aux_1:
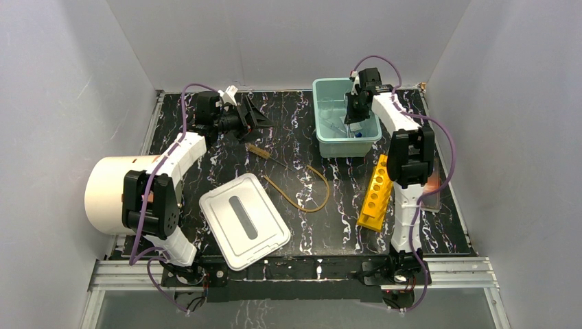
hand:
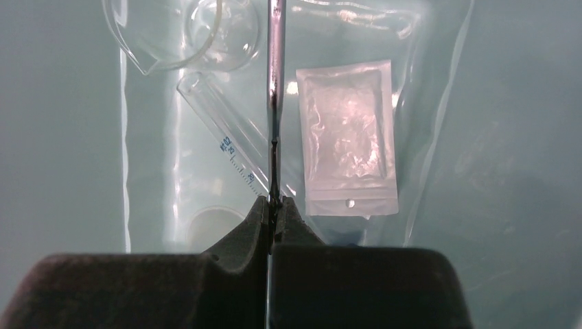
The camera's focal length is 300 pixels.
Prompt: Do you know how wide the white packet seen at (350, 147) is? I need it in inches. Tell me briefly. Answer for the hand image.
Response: 2.4 inches or so.

